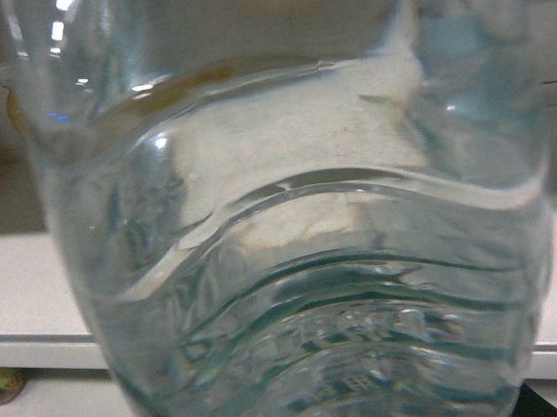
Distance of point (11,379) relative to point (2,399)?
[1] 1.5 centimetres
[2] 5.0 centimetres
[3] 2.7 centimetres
[2]
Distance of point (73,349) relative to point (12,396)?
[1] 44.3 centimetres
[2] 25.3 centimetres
[1]
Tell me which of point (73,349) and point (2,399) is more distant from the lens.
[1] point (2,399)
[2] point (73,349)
[1]
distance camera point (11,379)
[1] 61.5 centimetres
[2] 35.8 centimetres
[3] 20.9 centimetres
[1]
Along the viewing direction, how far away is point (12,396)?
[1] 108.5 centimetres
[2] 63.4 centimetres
[2]
